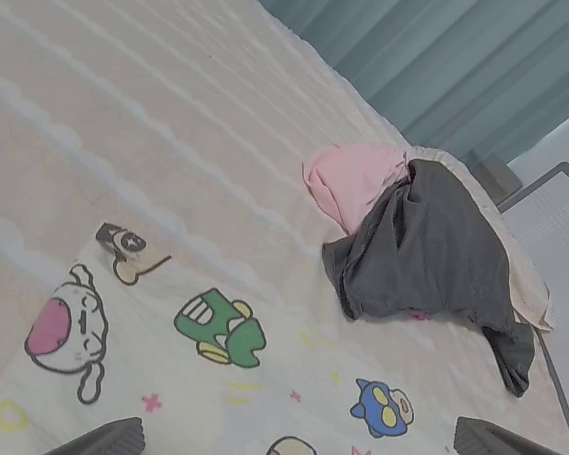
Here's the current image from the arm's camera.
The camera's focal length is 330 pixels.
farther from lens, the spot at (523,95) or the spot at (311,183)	the spot at (523,95)
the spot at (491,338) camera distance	46 centimetres
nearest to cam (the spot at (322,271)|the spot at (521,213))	the spot at (322,271)
